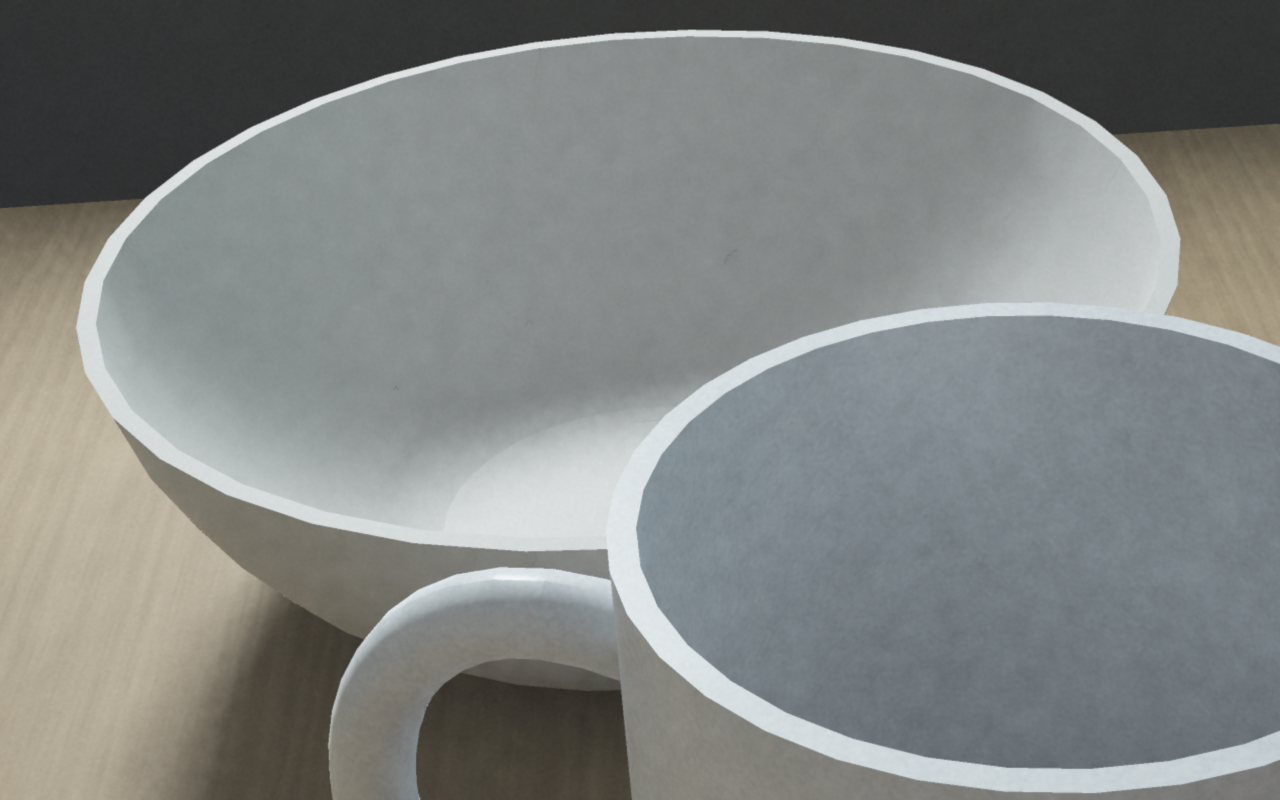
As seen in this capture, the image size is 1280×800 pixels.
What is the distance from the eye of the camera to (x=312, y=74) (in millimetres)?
635

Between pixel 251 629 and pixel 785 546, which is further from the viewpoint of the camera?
pixel 251 629

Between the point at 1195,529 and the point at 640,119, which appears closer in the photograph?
the point at 1195,529

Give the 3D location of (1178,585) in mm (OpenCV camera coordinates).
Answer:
(63, 22, 269)

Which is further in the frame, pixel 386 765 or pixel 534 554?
pixel 534 554

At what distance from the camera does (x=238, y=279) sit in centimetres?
40.7

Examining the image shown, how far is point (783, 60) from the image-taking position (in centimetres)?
43.5

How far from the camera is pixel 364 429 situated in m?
0.412

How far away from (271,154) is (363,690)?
188 millimetres

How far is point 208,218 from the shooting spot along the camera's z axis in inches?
15.89

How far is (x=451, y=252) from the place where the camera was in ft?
1.432

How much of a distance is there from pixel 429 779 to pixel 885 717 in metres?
0.088

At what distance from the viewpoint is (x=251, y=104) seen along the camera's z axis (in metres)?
0.640

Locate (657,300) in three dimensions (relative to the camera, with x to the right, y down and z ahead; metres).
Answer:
(0.003, -0.019, 0.440)

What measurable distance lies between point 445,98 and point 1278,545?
8.78 inches

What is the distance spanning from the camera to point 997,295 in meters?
0.406

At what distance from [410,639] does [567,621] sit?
0.059 ft
